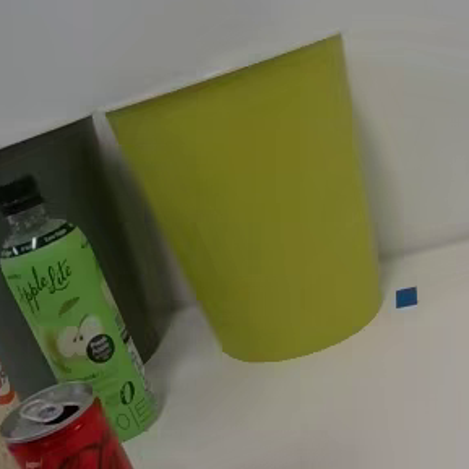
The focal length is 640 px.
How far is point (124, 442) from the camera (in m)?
0.491
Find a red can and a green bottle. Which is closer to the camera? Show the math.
Red can: at (67, 447), depth ≈ 31.5 cm
Green bottle: at (59, 284), depth ≈ 43.9 cm
Depths: 31.5 < 43.9
Answer: red can
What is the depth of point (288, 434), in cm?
43.5
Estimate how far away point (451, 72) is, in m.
0.581
